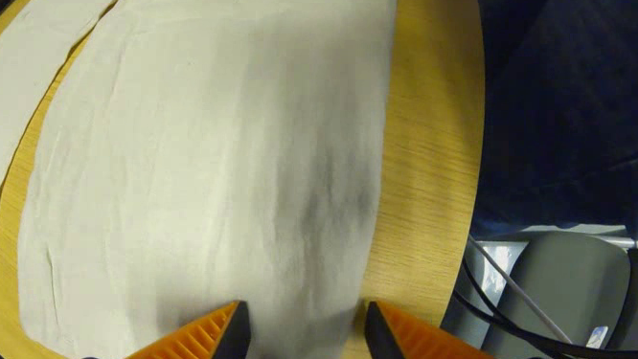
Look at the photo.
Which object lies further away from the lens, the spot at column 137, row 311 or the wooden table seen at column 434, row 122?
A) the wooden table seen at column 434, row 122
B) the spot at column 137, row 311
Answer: A
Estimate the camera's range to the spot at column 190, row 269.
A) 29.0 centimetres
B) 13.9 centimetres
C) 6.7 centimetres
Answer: B
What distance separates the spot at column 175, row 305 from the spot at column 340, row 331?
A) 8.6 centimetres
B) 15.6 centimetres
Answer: A
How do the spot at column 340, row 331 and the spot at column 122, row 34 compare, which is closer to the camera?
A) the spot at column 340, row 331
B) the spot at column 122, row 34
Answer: A
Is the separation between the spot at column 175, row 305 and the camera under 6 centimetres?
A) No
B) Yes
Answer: A
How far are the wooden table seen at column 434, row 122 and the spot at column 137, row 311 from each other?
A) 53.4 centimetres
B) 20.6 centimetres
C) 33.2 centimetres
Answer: B
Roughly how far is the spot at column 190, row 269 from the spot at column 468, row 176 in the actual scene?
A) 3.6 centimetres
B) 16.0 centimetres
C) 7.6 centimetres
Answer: B
